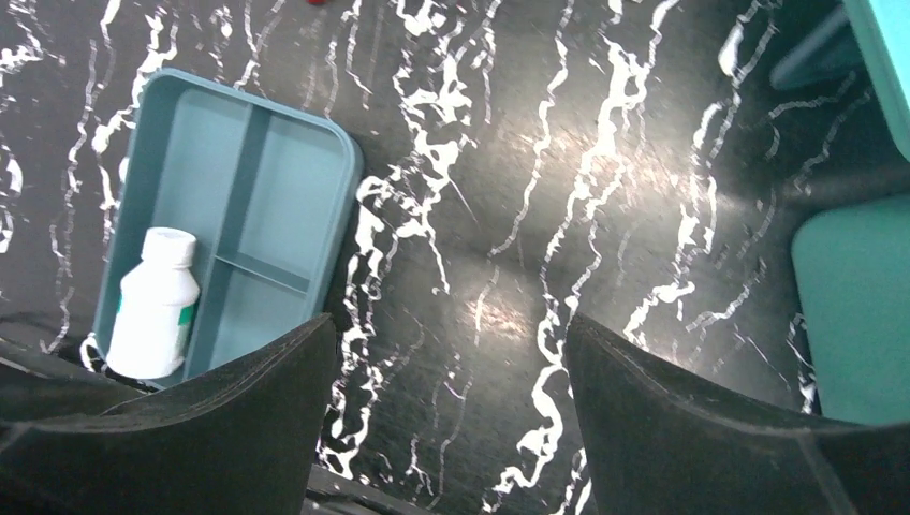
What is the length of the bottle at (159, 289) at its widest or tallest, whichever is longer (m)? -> Somewhere around 0.107 m.
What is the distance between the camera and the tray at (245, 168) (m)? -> Its depth is about 0.317 m.
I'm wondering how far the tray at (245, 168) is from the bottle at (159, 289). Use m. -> Roughly 0.099 m.
